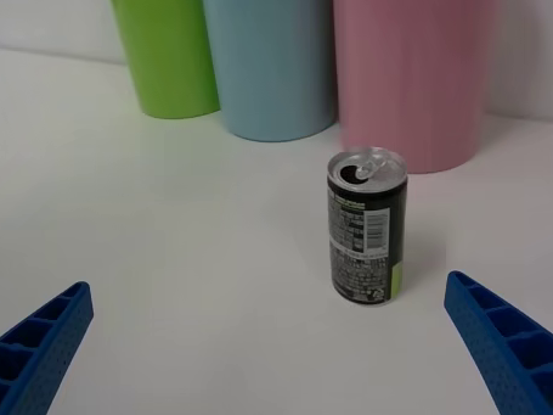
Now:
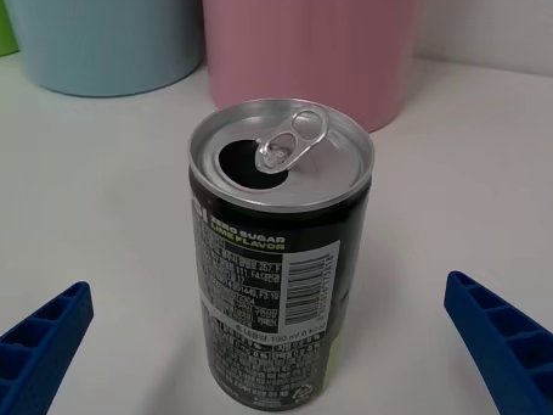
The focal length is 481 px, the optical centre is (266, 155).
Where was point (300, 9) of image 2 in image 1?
[396, 91]
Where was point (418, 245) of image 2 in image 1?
[464, 237]
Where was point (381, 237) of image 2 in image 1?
[440, 231]
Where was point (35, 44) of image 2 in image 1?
[233, 108]
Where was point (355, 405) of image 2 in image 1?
[407, 307]
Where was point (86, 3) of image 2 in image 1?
[267, 85]
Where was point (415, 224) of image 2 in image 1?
[464, 225]
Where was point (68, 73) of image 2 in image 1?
[252, 126]
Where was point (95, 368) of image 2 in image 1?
[275, 278]
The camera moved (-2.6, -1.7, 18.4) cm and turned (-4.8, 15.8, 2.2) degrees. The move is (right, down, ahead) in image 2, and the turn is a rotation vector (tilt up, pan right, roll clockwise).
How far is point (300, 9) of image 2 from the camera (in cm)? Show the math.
In image 1: (396, 91)
Lens distortion: small
Without the rotation = (396, 91) rotated by (4.8, -15.8, -2.2) degrees = (258, 50)
Parallax in x = 258 - 300 = -42 px
Pixels from centre = 258 - 266 = -8 px
Depth = (focal length * move right - pixels from centre * move ahead) / parallax = (481 * (-2.6) - (-8) * 18.4) / (-42) = (-1250.6 - (-147.2)) / (-42) = -1103.4 / (-42) = 26.3 cm
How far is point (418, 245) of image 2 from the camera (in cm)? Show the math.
In image 1: (464, 237)
Lens distortion: small
Without the rotation = (464, 237) rotated by (4.8, -15.8, -2.2) degrees = (322, 187)
Parallax in x = 322 - 418 = -96 px
Pixels from centre = 322 - 266 = 56 px
Depth = (focal length * move right - pixels from centre * move ahead) / parallax = (481 * (-2.6) - 56 * 18.4) / (-96) = (-1250.6 - 1030.4) / (-96) = -2281 / (-96) = 23.8 cm
